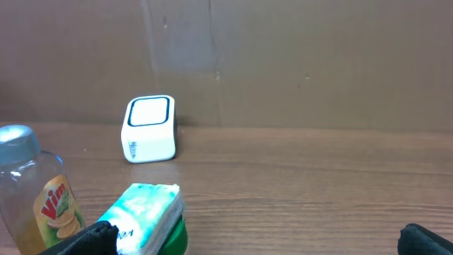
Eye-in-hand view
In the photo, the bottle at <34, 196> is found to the left of the gripper.
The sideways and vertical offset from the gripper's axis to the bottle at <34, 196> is 8 in left and 3 in down.
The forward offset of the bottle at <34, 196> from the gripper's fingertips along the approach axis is 5 in.
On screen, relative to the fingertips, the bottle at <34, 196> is higher.
